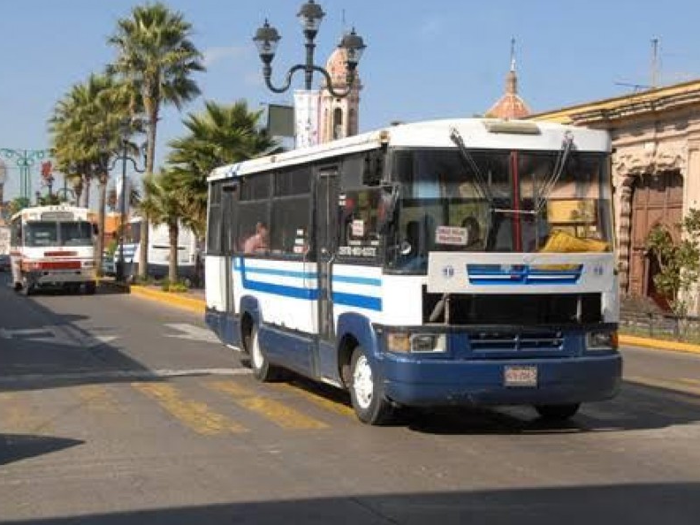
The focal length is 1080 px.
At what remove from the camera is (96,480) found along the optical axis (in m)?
7.81

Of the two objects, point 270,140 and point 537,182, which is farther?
point 270,140

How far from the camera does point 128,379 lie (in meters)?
13.9

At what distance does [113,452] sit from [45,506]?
74.1 inches

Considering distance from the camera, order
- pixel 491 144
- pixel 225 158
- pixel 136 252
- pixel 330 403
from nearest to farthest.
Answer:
pixel 491 144
pixel 330 403
pixel 225 158
pixel 136 252

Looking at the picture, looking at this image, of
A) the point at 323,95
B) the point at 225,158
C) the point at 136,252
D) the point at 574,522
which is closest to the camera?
the point at 574,522

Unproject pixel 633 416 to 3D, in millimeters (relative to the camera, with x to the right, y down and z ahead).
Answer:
(2904, 1581, 11118)

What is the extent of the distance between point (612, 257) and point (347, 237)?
252 cm

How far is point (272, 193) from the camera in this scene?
13031 mm

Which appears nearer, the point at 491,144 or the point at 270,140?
the point at 491,144

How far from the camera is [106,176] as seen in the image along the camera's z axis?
54.6 meters

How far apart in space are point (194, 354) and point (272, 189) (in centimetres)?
498

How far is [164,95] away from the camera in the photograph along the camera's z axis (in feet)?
132

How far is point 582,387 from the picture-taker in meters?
9.76

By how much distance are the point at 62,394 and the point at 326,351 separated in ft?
11.1

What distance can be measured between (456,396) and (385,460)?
3.76 ft

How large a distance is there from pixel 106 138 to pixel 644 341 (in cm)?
3498

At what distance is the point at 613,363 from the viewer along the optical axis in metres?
9.90

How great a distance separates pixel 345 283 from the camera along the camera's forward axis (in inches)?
416

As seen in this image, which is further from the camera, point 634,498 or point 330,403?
point 330,403

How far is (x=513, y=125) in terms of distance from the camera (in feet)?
32.4

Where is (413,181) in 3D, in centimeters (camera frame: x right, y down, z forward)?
(55, -71, 952)

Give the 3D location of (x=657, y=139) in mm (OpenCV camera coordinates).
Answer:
(8648, -3472, 30528)
